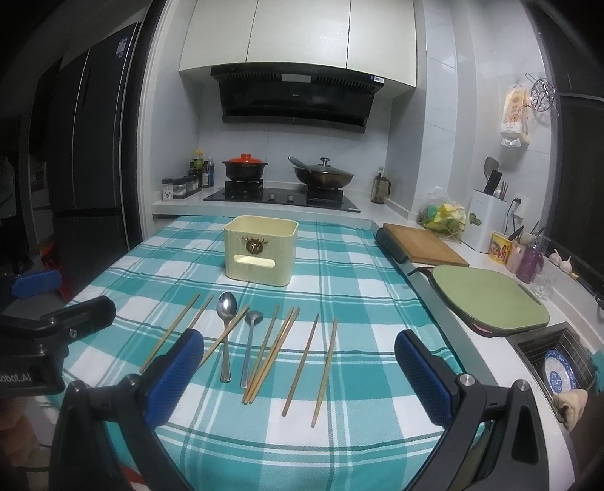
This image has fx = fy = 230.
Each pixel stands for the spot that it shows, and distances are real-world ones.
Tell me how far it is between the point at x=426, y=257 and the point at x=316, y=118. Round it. Roughly 1.06 meters.
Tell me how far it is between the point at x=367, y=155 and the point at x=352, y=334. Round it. Roughly 1.30 meters.
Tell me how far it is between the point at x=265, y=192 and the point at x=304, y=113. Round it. Roughly 0.54 meters.
